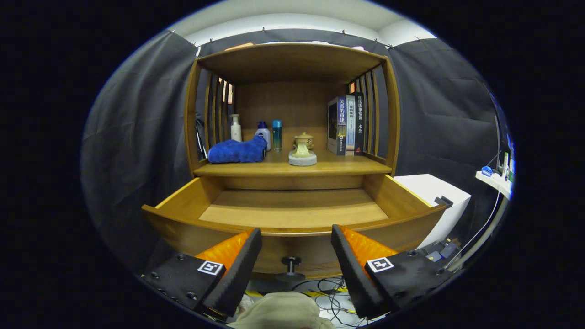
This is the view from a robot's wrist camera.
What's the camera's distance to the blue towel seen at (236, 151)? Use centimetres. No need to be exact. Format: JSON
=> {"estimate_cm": 38}
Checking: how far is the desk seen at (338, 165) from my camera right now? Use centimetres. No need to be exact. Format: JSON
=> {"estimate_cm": 37}
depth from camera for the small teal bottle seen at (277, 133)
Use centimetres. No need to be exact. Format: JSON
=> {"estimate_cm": 59}
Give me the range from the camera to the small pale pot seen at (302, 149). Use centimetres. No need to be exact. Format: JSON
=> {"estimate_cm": 39}
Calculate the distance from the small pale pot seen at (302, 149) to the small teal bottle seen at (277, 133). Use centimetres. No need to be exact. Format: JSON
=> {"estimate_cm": 25}
